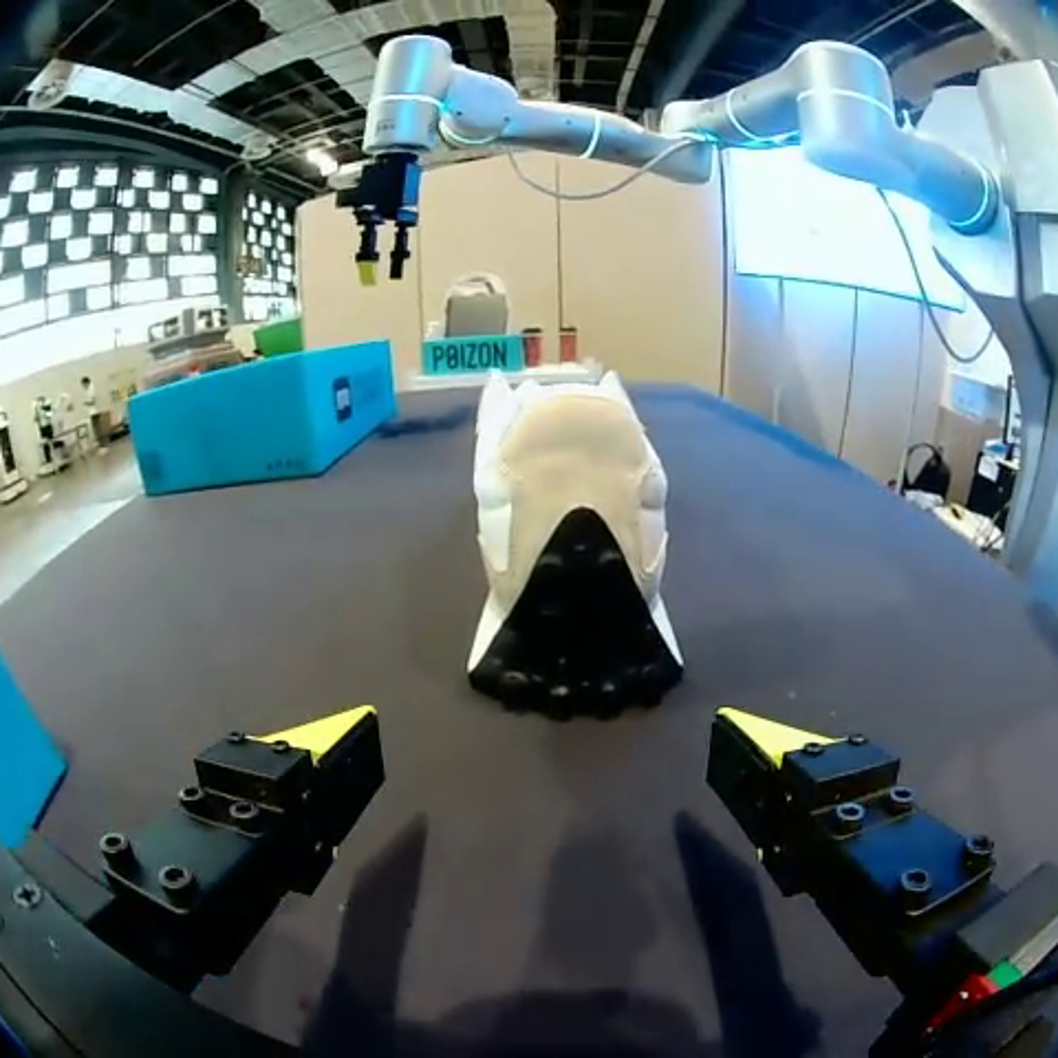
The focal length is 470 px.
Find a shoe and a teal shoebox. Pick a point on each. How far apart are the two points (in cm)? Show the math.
Shoe: at (576, 638), depth ≈ 16.8 cm
Teal shoebox: at (267, 419), depth ≈ 43.9 cm
Gap in the image plane ≈ 36.5 cm
Depth gap = 43.9 − 16.8 = 27.1 cm
Total distance = √(gap in the image plane² + depth gap²) = √(36.5² + 27.1²) = 45.5 cm
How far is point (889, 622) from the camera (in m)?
0.218
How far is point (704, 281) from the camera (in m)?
1.895
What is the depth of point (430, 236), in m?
2.088
